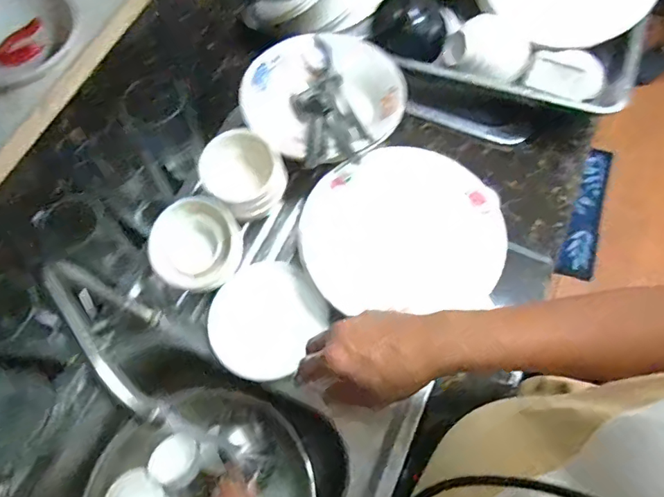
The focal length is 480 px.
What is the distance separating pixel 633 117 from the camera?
171.4 cm

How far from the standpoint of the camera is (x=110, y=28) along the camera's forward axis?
36.0 centimetres

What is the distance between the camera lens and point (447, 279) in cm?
58.5

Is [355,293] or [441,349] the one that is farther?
[355,293]

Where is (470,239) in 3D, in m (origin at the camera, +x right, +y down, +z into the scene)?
(0.172, -0.012, 0.597)

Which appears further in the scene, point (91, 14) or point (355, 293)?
point (355, 293)

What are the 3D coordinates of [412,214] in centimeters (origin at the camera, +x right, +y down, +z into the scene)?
(10.4, -4.5, 62.5)

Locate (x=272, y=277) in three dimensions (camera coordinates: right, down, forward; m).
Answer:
(-0.079, 0.039, 0.634)

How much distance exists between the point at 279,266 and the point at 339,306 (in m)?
0.112

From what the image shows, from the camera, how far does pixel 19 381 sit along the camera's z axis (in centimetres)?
54.6

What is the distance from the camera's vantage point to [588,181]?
156.8 centimetres

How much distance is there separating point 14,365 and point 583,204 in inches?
60.72

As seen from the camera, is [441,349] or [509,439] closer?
[509,439]

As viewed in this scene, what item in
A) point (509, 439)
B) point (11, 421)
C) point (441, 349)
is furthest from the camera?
point (11, 421)

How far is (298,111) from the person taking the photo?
68.8 centimetres

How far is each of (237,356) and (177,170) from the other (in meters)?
0.299

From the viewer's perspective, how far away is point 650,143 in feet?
5.654

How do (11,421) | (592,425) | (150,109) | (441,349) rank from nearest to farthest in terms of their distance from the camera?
(592,425) < (441,349) < (11,421) < (150,109)

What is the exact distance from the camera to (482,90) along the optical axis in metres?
0.699

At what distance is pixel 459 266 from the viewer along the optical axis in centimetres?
58.8

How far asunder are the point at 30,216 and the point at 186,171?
9.11 inches

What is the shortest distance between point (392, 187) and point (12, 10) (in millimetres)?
439

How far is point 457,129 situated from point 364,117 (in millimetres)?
156
